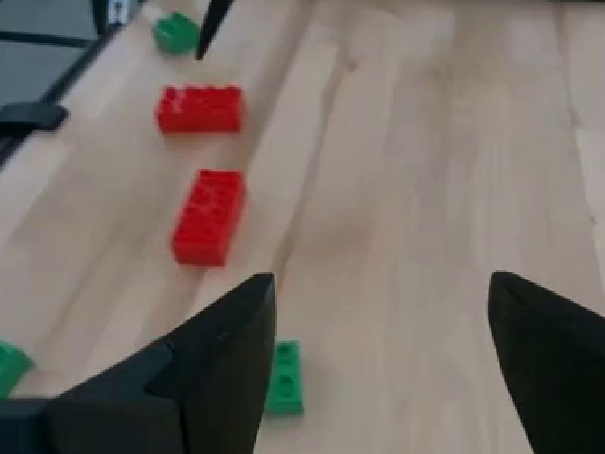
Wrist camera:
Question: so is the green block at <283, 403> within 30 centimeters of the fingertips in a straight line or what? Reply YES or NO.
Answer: YES

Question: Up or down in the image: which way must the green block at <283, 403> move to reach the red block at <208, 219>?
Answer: Up

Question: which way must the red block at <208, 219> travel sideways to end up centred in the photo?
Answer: Right

